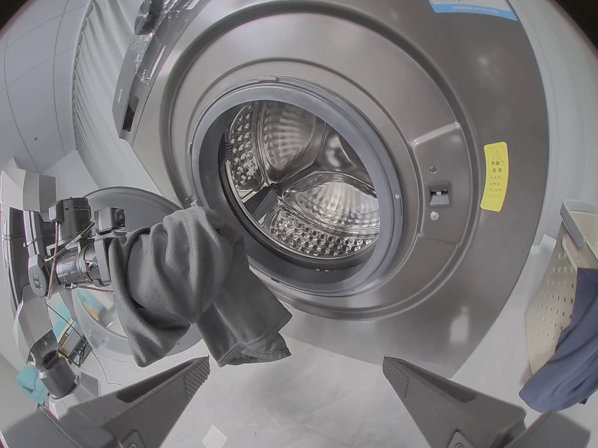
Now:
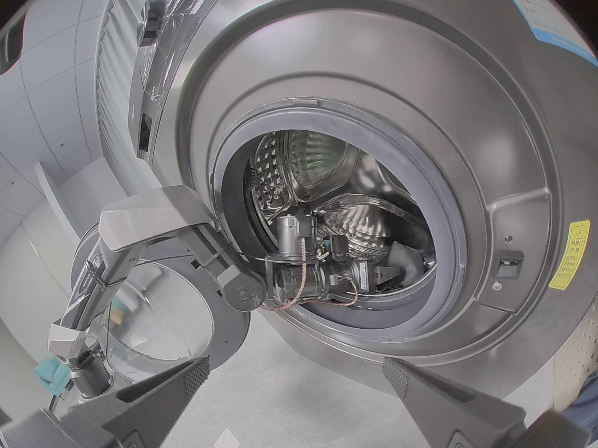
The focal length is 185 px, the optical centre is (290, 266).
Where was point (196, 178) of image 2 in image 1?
[175, 152]
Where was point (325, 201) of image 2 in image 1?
[295, 181]
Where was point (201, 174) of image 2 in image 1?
[180, 147]
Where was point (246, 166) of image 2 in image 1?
[221, 139]
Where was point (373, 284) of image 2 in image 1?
moved
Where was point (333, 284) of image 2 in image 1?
moved
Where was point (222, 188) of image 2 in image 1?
[199, 157]
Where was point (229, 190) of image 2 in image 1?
[205, 160]
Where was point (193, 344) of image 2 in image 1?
hidden
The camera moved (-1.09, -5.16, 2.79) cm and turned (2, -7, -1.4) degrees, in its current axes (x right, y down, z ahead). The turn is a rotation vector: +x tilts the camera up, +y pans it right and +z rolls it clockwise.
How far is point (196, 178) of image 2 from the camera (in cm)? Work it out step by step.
In image 1: (175, 152)
Lens distortion: too large to triangulate
Depth by eye: about 24.6 cm
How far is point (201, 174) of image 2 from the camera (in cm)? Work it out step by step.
In image 1: (180, 147)
Lens distortion: too large to triangulate
Depth by eye: about 23.2 cm
